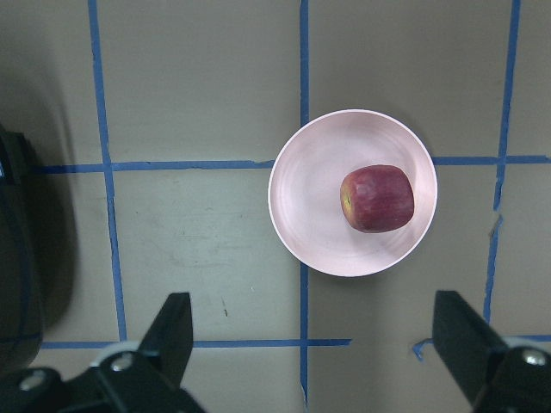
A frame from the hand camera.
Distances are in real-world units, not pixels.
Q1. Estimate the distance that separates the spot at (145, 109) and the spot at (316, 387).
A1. 42.1 cm.

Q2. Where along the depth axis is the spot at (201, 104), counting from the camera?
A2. 47.3 cm.

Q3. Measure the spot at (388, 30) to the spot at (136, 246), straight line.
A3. 39.7 cm.

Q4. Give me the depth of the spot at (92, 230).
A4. 50.1 cm.

